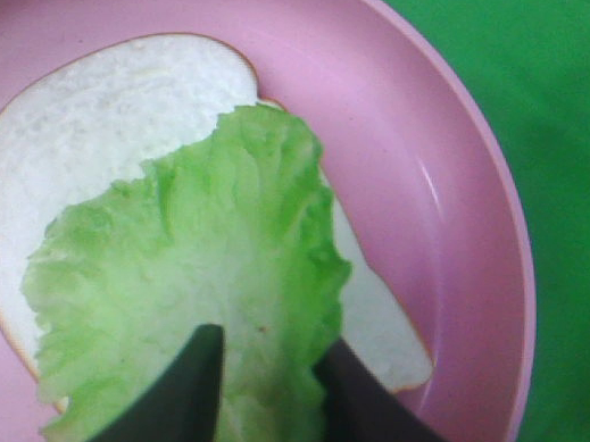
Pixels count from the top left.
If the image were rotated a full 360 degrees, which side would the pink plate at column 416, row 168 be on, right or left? Right
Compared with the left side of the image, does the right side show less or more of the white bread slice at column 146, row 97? Less
